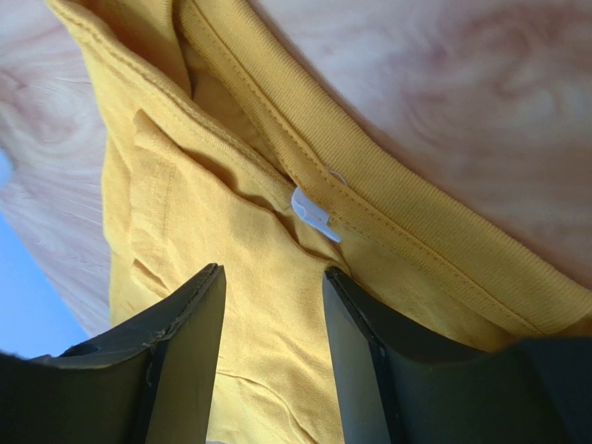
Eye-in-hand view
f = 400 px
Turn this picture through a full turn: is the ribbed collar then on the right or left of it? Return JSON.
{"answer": "right"}

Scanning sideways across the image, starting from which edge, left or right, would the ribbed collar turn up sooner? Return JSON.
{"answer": "right"}

